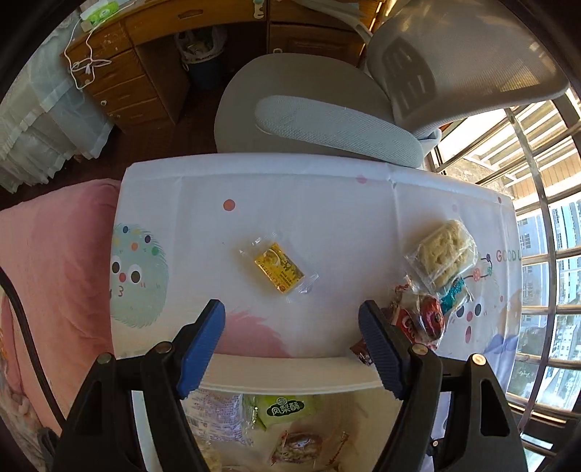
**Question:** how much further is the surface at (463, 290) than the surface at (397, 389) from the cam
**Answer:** Roughly 14.2 cm.

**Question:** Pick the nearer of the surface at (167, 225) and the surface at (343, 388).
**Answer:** The surface at (343, 388).

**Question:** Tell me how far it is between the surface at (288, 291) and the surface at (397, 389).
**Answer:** Roughly 15.9 cm.

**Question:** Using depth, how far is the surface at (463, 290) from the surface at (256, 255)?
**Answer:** Roughly 24.5 cm.

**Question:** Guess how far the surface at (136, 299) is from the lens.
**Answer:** Roughly 20.3 cm.

